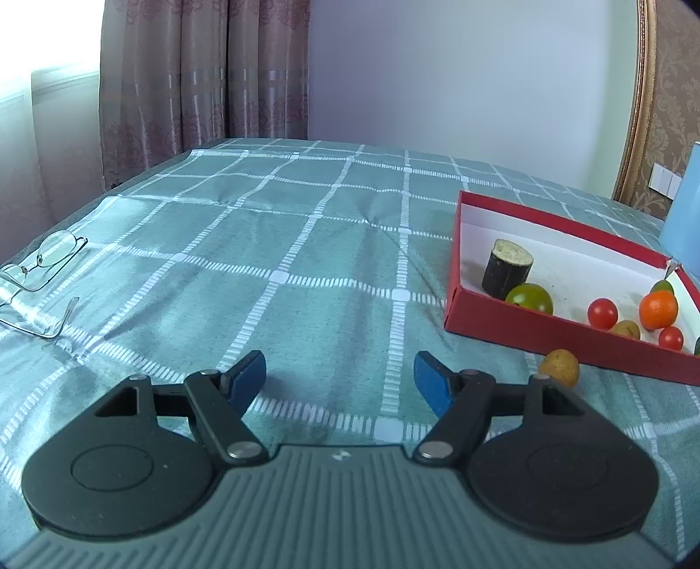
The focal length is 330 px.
Operator: Let me know the depth of the spot at pixel x=285, y=109. (Unit: m) Number only.
Robot: 1.141
Operator: How far are the spot at pixel x=143, y=370 and the spot at pixel x=311, y=286 from each other, in m? Number only.
Robot: 0.124
Operator: Does the gap between the lens and the spot at pixel x=537, y=203 exceed 0.9 meters? Return a boolean.
Robot: false
Operator: What's the distance between the spot at pixel x=465, y=508 and the spot at pixel x=358, y=179, in m? Number only.
Robot: 0.419
